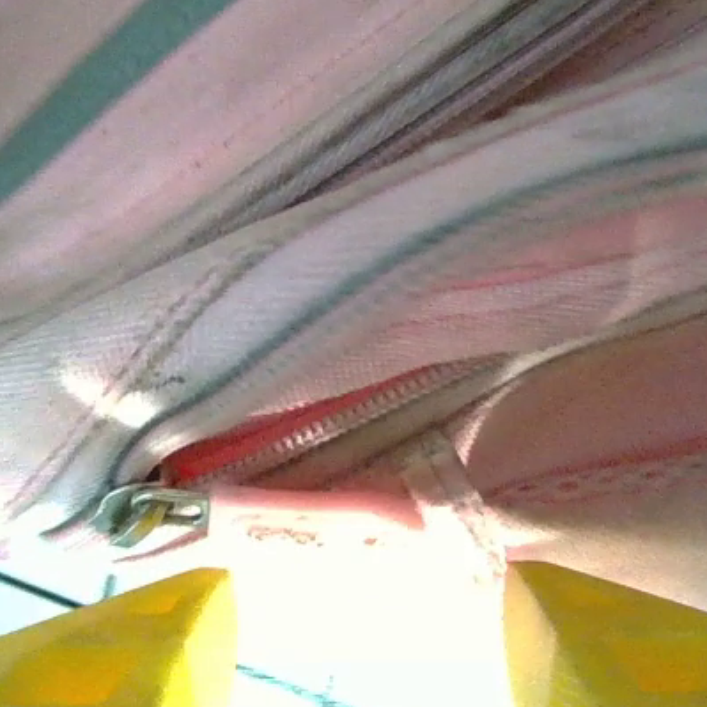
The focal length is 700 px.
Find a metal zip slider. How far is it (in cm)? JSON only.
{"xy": [132, 512], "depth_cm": 9.6}
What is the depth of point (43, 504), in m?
0.09
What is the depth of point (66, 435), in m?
0.09
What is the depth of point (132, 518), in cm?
9.6
